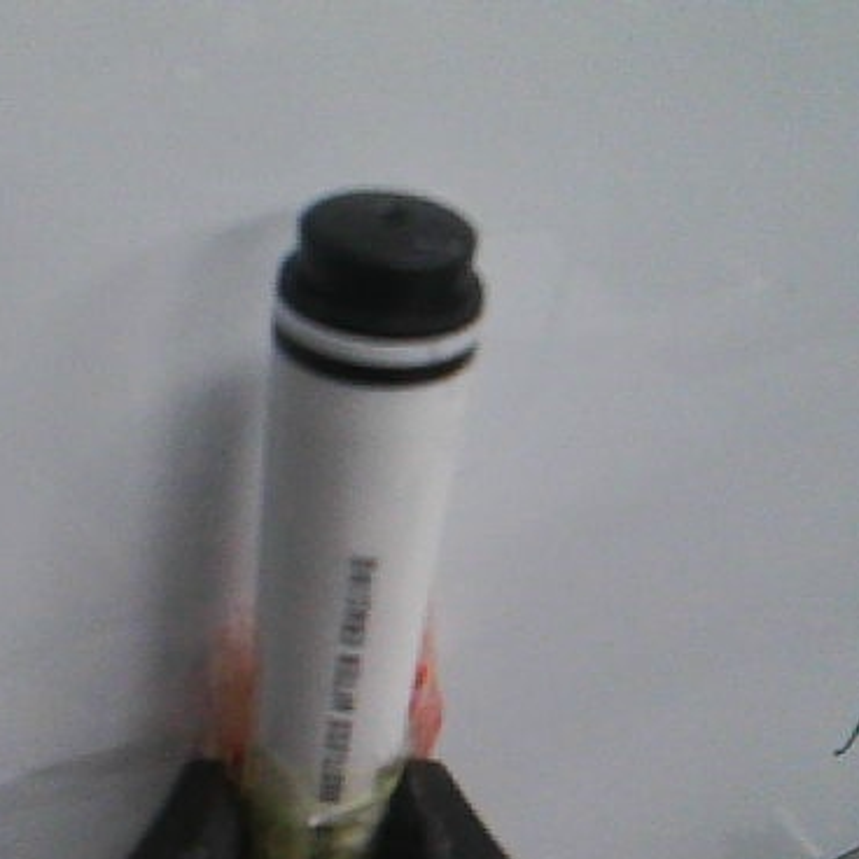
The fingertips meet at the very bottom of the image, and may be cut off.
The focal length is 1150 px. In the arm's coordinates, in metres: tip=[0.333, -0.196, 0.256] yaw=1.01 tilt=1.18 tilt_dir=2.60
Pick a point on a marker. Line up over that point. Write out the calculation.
Marker: at (379, 290)
Where the gripper would land: (312, 841)
Error right in the picture ≈ 0.004 m
Error up in the picture ≈ 0.003 m
Picture right, in the arm's axes = (cos(yaw), sin(yaw)) = (cos(1.01), sin(1.01)) = (0.532, 0.847)
Picture up, in the arm's axes = (-sin(yaw), cos(yaw)) = (-0.847, 0.532)
Move = error right × picture right + error up × picture up = 0.004 × (0.532, 0.847) + 0.003 × (-0.847, 0.532) = (0.000, 0.005) m
Goal = tip + move = (0.333, -0.196) + (0.000, 0.005) = (0.333, -0.191) m
Distance to move = √(0.000² + 0.005²) = 0.005 m
Lined up already (within 0.02 m)? 0.005 < 0.02, so yes
